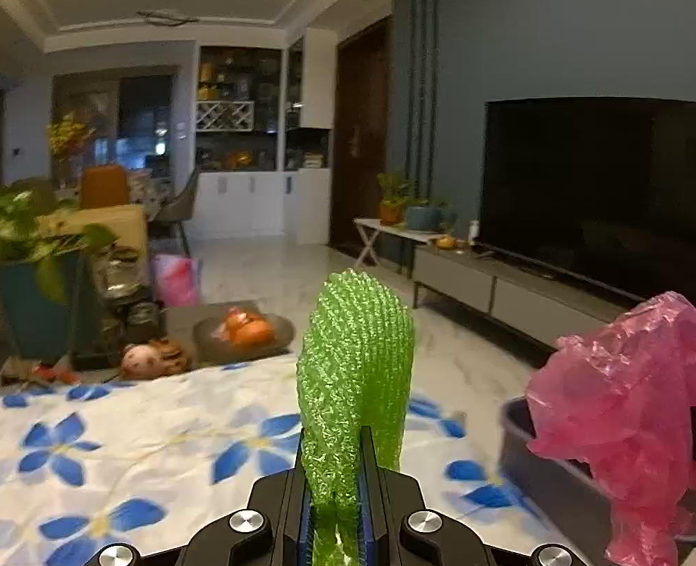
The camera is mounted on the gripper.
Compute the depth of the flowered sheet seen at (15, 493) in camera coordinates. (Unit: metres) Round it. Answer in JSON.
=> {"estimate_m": 0.2}
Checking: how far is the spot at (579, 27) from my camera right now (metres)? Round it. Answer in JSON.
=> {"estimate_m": 1.6}
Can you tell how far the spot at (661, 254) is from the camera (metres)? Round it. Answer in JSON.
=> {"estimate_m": 1.3}
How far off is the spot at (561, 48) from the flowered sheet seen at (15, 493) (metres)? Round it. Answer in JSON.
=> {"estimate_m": 2.4}
